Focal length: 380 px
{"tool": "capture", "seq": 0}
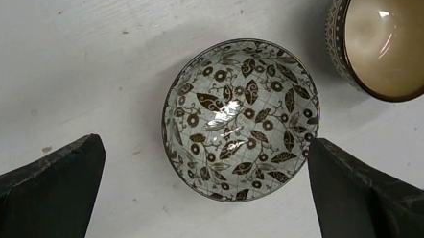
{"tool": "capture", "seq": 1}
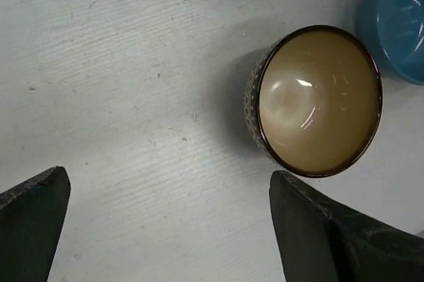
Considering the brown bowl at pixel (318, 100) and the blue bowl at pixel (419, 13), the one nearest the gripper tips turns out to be the brown bowl.
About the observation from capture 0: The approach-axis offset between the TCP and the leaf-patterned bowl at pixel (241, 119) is 10.7 centimetres.
